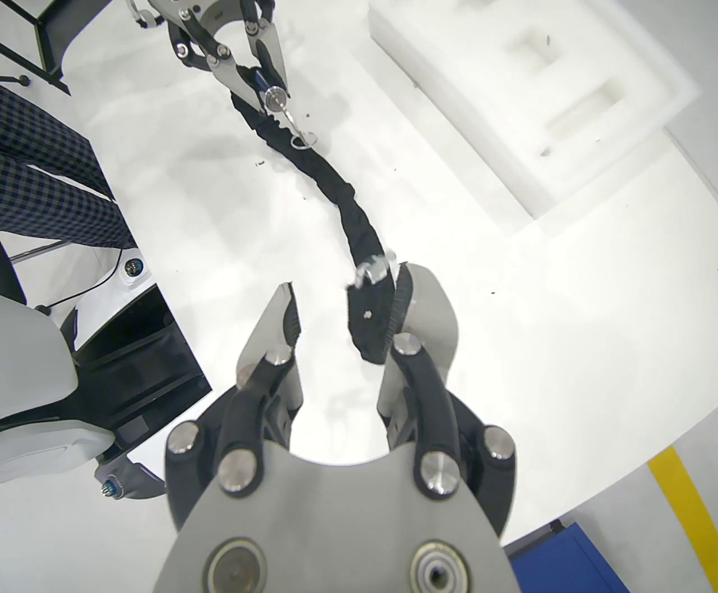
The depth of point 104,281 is 68.7 cm.
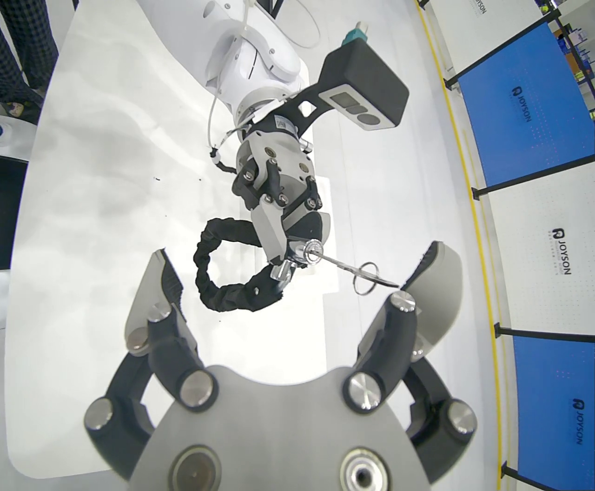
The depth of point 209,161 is 49.4 cm.
